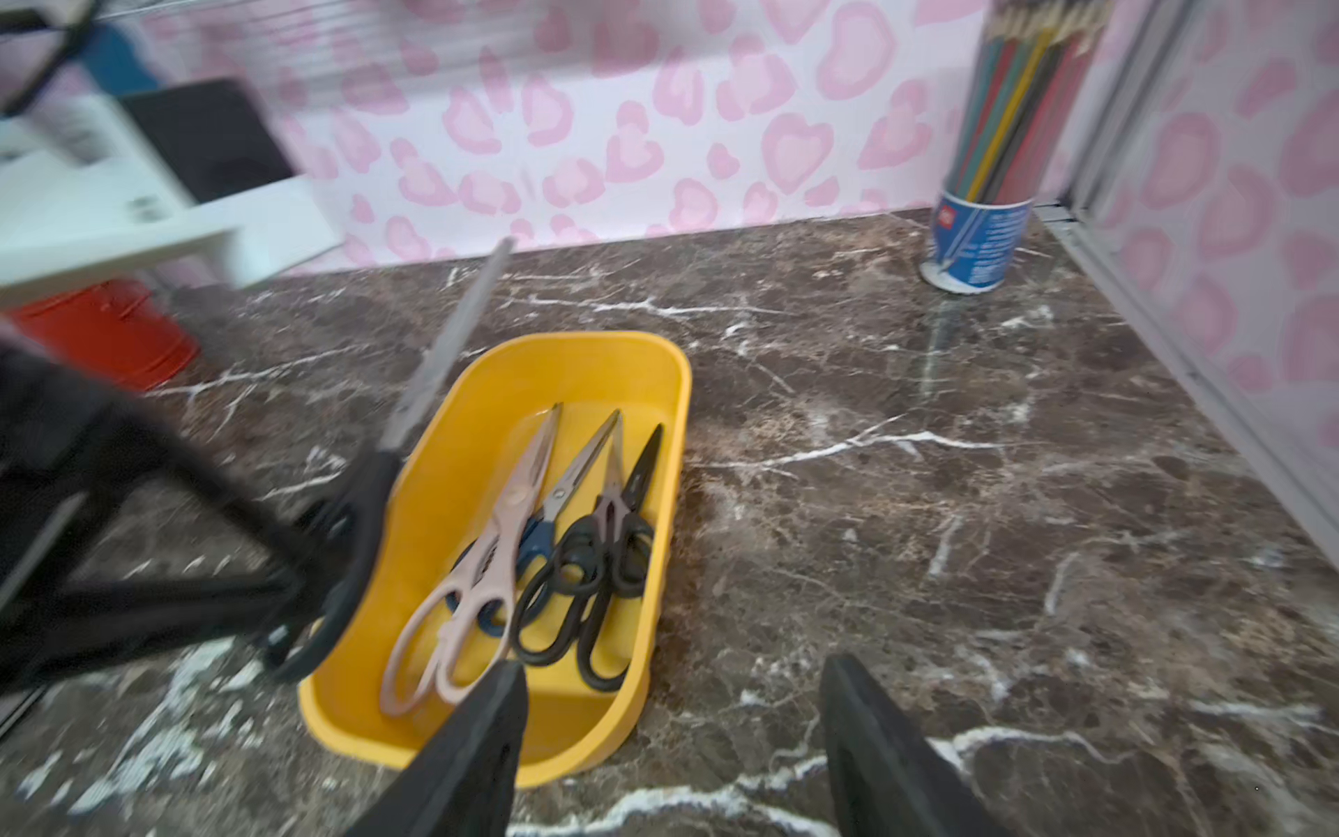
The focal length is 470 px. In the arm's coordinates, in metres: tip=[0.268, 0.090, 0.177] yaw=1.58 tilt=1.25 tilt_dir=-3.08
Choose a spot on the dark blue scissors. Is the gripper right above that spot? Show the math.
Dark blue scissors: at (541, 527)
Spot straight below the gripper: (726, 814)
Error right in the picture ~ -0.106 m
Error up in the picture ~ 0.138 m
Picture right, in the arm's axes = (cos(yaw), sin(yaw)) = (cos(1.58), sin(1.58)) = (-0.009, 1.000)
Picture up, in the arm's axes = (-sin(yaw), cos(yaw)) = (-1.000, -0.009)
Move = error right * picture right + error up * picture up = -0.106 * (-0.009, 1.000) + 0.138 * (-1.000, -0.009) = (-0.137, -0.107) m
Target = tip + move = (0.268, 0.090) + (-0.137, -0.107) = (0.131, -0.017) m
Length of the move = sqrt((-0.137)**2 + (-0.107)**2) = 0.174 m
Lined up (within 0.02 m)? 0.174 >= 0.02, so no
